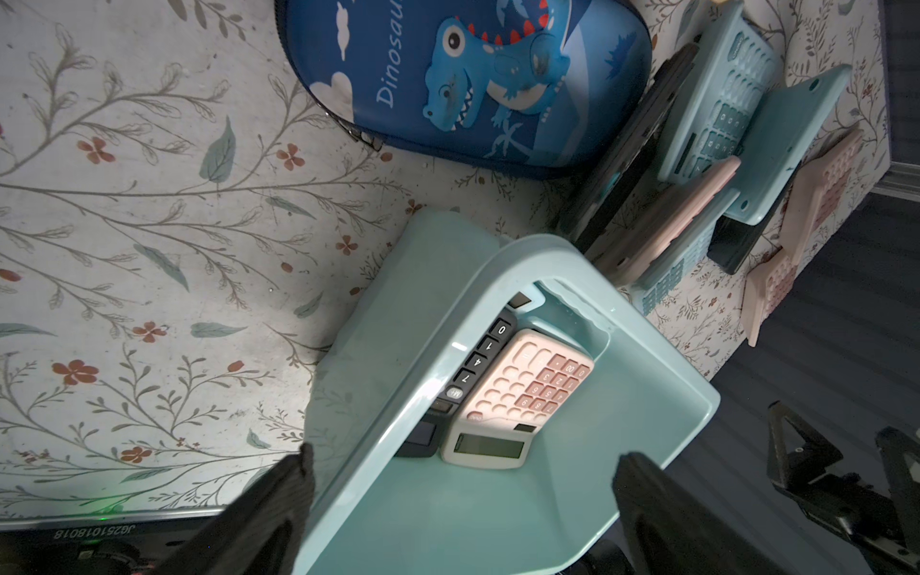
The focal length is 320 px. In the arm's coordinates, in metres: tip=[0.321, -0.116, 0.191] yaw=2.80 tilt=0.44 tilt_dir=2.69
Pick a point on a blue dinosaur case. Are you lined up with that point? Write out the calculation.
Blue dinosaur case: at (500, 85)
Going straight down, the gripper lands at: (422, 390)
Offset right in the image ≈ 0.089 m
Offset up in the image ≈ 0.093 m
Image right, in the arm's axes = (cos(yaw), sin(yaw)) = (cos(2.80), sin(2.80)) = (-0.942, 0.335)
Image up, in the arm's axes = (-sin(yaw), cos(yaw)) = (-0.335, -0.942)
Move = offset right × image right + offset up × image up = 0.089 × (-0.942, 0.335) + 0.093 × (-0.335, -0.942) = (-0.115, -0.058) m
Goal = tip + move = (0.321, -0.116) + (-0.115, -0.058) = (0.206, -0.174) m
Length of the move = √((-0.115)² + (-0.058)²) = 0.129 m
Lined up (within 0.02 m)? 0.129 ≥ 0.02, so no
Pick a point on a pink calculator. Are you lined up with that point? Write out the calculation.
Pink calculator: at (538, 372)
Going straight down, the gripper lands at: (422, 390)
Offset right in the image ≈ 0.140 m
Offset up in the image ≈ -0.126 m (measured parallel to the ground, though from here the point appears above the landing spot)
Image right, in the arm's axes = (cos(yaw), sin(yaw)) = (cos(2.80), sin(2.80)) = (-0.942, 0.335)
Image up, in the arm's axes = (-sin(yaw), cos(yaw)) = (-0.335, -0.942)
Move = offset right × image right + offset up × image up = 0.140 × (-0.942, 0.335) + (-0.126) × (-0.335, -0.942) = (-0.090, 0.166) m
Goal = tip + move = (0.321, -0.116) + (-0.090, 0.166) = (0.231, 0.050) m
Length of the move = √((-0.090)² + 0.166²) = 0.189 m
Lined up (within 0.02 m)? 0.189 ≥ 0.02, so no
